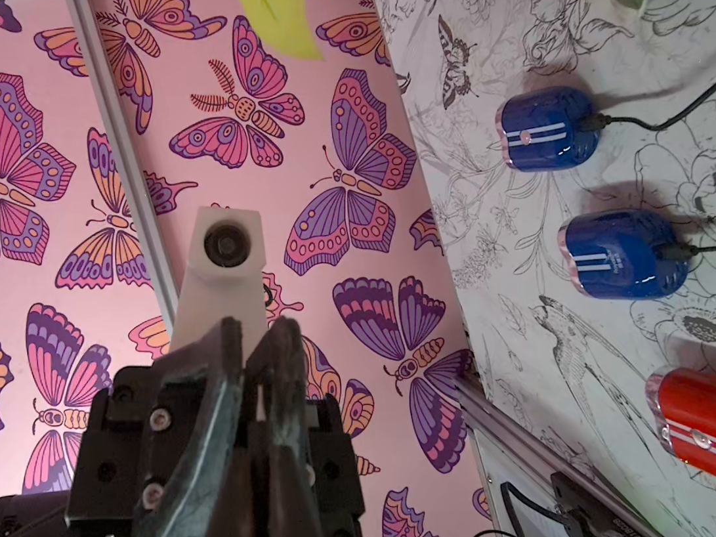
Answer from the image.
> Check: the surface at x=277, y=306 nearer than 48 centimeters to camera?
no
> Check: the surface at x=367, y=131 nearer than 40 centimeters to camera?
no
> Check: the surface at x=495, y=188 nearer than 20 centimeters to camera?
no
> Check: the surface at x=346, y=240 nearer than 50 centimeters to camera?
no
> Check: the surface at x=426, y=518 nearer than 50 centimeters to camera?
no
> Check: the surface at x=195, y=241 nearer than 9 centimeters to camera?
no
